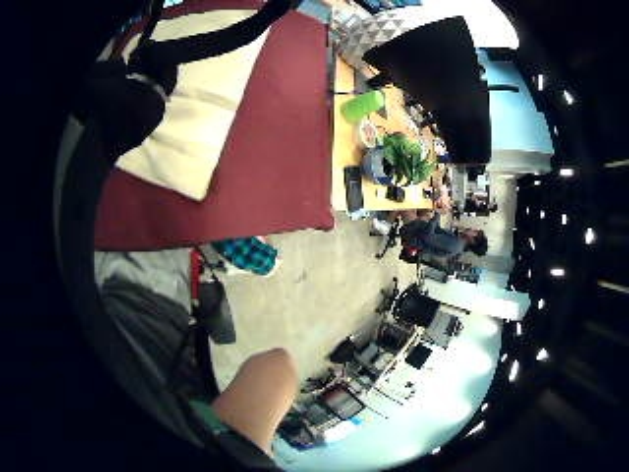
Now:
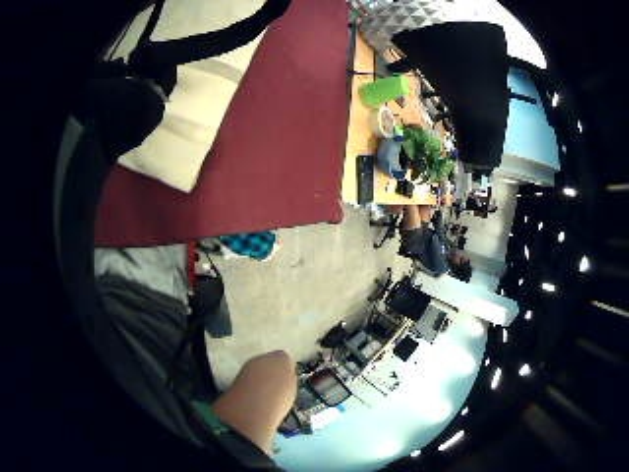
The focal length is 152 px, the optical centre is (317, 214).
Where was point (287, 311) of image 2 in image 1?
[293, 327]
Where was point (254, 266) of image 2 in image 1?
[257, 282]
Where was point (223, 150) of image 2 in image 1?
[225, 170]
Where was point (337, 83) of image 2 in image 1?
[319, 104]
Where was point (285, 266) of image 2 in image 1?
[289, 281]
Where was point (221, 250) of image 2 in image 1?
[224, 266]
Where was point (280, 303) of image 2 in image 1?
[285, 319]
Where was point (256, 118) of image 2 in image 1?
[251, 141]
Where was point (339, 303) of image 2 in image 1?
[345, 317]
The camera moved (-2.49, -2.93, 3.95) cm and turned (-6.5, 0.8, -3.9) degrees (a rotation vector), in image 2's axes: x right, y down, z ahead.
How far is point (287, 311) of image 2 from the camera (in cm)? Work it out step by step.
Same point in image 1: (293, 327)
Lens distortion: too large to triangulate
Depth ≈ 131.5 cm
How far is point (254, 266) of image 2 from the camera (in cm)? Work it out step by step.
Same point in image 1: (257, 282)
Lens distortion: too large to triangulate
Depth ≈ 109.5 cm
